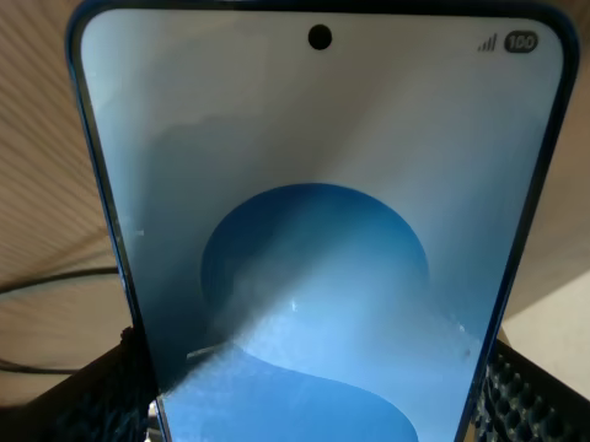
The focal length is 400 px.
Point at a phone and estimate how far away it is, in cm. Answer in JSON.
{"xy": [321, 135], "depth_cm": 6.4}
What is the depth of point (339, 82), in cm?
6.0
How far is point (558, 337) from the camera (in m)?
0.70
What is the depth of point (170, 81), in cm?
6.0
